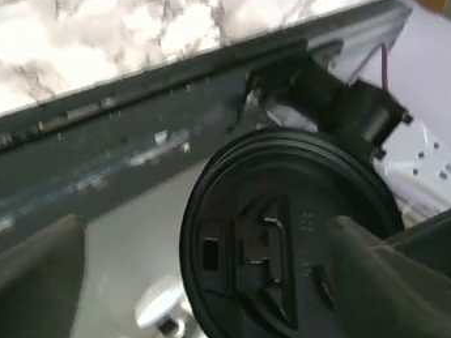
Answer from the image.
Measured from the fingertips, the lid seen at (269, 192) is 4cm away.
